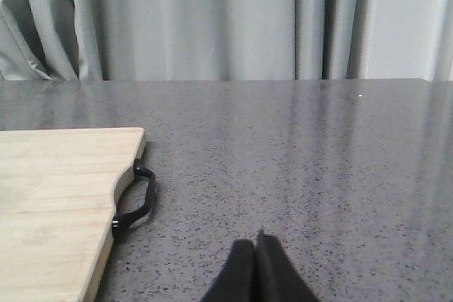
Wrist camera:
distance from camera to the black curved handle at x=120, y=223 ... 0.282 meters
